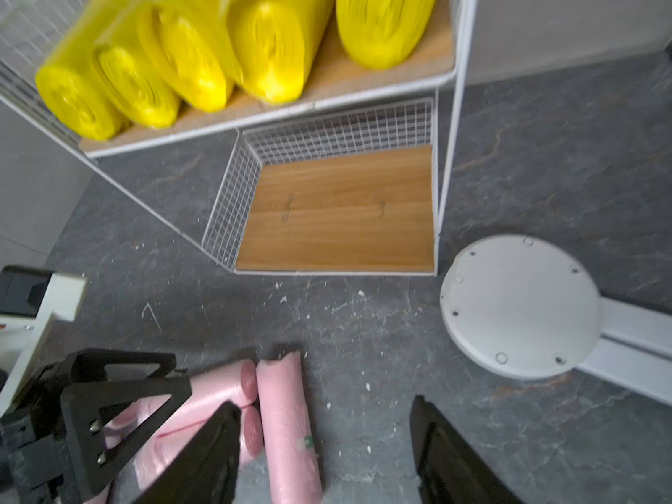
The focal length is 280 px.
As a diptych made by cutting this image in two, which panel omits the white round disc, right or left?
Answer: Left
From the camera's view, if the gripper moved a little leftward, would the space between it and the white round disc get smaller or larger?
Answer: Larger
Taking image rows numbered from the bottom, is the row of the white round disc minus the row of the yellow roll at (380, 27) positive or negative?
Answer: Negative
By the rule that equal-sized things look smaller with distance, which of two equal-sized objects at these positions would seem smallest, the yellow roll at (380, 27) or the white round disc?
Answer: The white round disc
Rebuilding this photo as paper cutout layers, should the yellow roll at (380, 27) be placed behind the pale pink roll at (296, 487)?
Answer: No
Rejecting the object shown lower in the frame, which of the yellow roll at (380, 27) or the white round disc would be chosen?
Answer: The yellow roll
